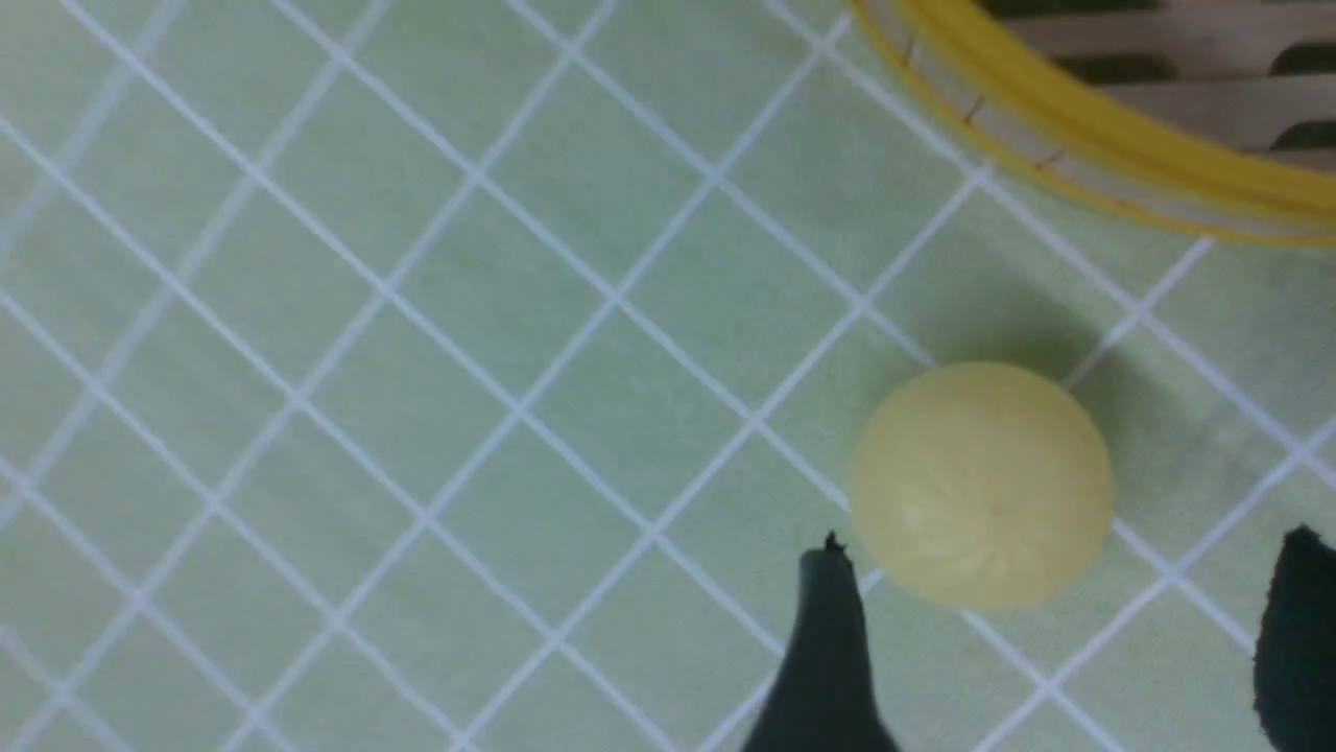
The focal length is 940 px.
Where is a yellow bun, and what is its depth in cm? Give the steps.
Location: (981, 484)
Edge pixels: (851, 486), (1113, 486)
Apparent size = 1113 - 851 = 262 px
Actual size ≈ 5.2 cm
Distance from the camera = focal length * actual size / apparent size = 940 * 5.2 / 262 = 18.7 cm
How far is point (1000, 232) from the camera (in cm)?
22.2
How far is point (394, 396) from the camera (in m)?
0.252
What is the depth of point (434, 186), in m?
0.245
